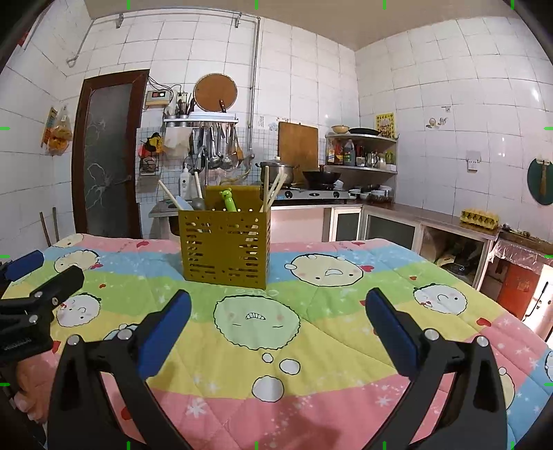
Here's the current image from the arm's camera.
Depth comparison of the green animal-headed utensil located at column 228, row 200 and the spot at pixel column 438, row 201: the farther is the spot at pixel column 438, row 201.
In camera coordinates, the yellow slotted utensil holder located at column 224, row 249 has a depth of 34.3 centimetres.
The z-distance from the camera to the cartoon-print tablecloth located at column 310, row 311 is 28.2 centimetres.
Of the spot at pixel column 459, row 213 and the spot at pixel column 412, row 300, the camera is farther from the spot at pixel column 459, row 213.
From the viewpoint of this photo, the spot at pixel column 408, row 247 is 128.5 centimetres away.
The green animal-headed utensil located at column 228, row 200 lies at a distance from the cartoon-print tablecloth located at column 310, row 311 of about 23.6 centimetres.
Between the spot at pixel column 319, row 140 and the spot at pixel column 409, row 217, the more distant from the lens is the spot at pixel column 319, row 140.
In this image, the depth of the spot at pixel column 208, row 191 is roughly 39.8 centimetres.
